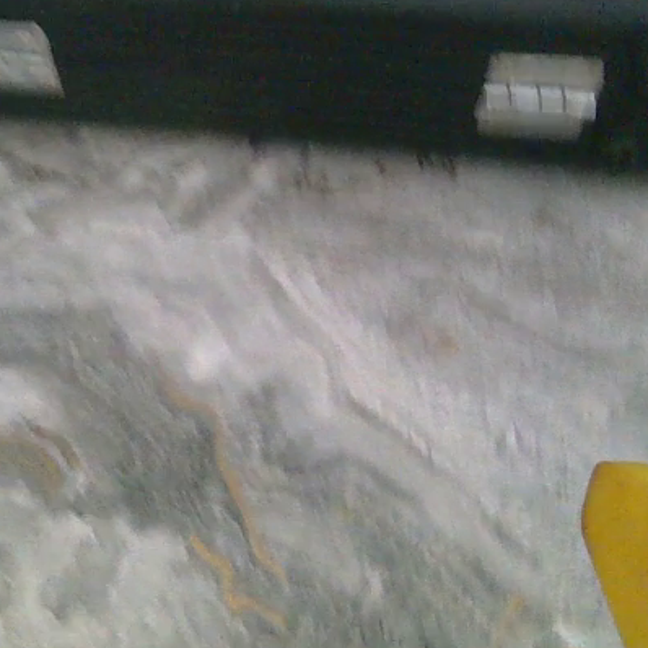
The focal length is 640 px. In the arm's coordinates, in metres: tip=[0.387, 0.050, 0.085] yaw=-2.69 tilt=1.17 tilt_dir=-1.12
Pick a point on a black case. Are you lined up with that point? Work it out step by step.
Black case: at (331, 2)
Where the gripper would land if it went straight down: (259, 610)
Gap right in the image ~ 0.020 m
Gap up in the image ~ 0.142 m
Image right, in the arm's axes = (cos(yaw), sin(yaw)) = (cos(-2.69), sin(-2.69)) = (-0.900, -0.436)
Image up, in the arm's axes = (-sin(yaw), cos(yaw)) = (0.436, -0.900)
Move = gap right * image right + gap up * image up = 0.020 * (-0.900, -0.436) + 0.142 * (0.436, -0.900) = (0.044, -0.137) m
New position = tip + move = (0.387, 0.050) + (0.044, -0.137) = (0.431, -0.087) m
Length of the move = sqrt(0.044**2 + (-0.137)**2) = 0.144 m
Lined up (within 0.02 m)? 0.144 >= 0.02, so no
